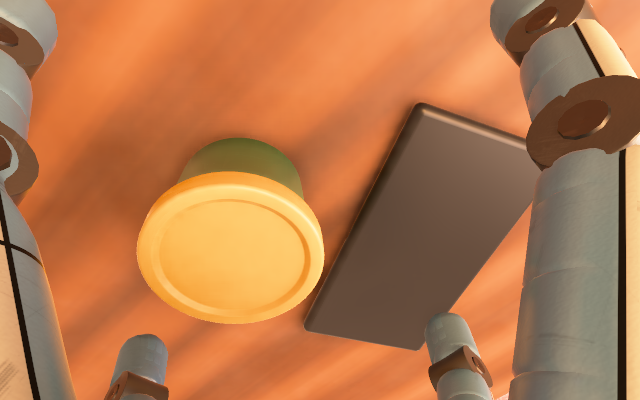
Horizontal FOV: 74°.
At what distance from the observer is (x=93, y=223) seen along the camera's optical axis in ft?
0.628

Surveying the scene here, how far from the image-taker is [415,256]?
0.682 ft

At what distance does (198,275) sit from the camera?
0.152 metres

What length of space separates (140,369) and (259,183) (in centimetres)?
8.1

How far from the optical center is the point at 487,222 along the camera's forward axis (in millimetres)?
199

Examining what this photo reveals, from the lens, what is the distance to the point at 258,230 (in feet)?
0.468

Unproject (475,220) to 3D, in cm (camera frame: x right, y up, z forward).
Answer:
(7.3, -1.0, 19.8)

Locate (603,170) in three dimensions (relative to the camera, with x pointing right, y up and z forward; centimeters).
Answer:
(3.7, 0.4, 5.6)

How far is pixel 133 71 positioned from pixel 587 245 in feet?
0.507

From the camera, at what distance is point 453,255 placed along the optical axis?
21.0 cm

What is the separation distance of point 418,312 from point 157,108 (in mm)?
166

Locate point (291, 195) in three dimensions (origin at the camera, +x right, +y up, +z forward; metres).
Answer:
(-0.009, 0.001, 0.140)

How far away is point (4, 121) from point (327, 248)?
0.159m

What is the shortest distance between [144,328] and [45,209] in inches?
3.34

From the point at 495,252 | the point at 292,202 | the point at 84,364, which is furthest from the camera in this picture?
the point at 84,364

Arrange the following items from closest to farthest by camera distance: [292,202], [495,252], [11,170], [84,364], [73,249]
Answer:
[11,170] → [292,202] → [73,249] → [495,252] → [84,364]

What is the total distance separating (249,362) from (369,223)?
12.6cm

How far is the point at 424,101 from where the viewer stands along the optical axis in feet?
0.563

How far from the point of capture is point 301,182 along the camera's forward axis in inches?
7.41

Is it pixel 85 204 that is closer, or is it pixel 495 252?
pixel 85 204

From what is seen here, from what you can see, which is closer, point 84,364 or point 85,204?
point 85,204

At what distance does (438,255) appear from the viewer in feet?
0.685

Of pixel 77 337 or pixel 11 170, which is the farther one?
pixel 77 337
